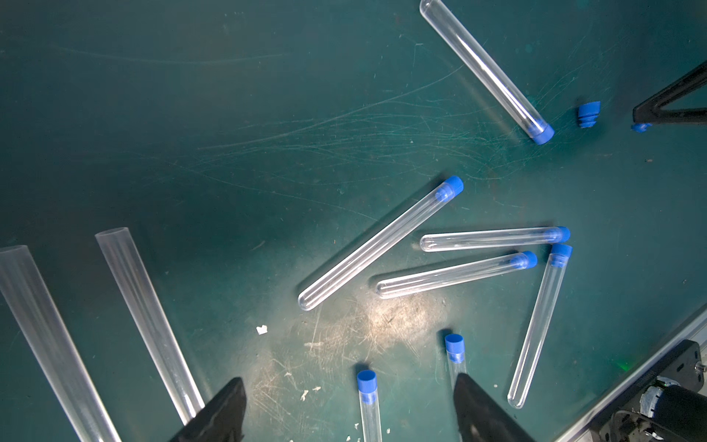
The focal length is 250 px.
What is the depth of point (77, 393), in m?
0.15
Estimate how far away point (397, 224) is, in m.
0.20
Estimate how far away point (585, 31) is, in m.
0.24
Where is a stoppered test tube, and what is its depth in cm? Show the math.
Position in the image: (560, 252)
Edges: (513, 406), (563, 244)
Apparent size = sqrt((563 - 513)^2 + (406 - 244)^2) = 170 px
True size ≈ 16.3 cm
Distance = focal length * true size / apparent size = 250 * 16.3 / 170 = 24.0 cm
